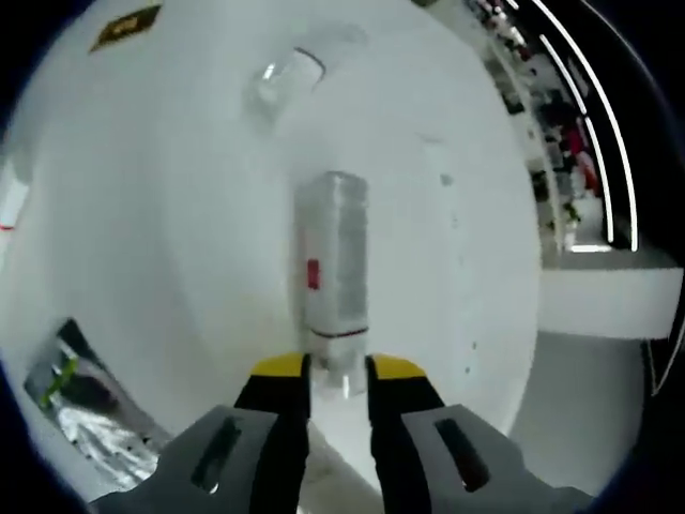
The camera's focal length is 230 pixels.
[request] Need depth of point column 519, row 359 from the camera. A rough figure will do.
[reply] 17 in
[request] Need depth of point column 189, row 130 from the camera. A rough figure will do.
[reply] 4 in
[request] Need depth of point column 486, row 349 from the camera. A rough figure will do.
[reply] 11 in
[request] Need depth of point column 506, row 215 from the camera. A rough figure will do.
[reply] 13 in
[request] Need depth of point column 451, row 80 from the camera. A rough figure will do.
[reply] 10 in
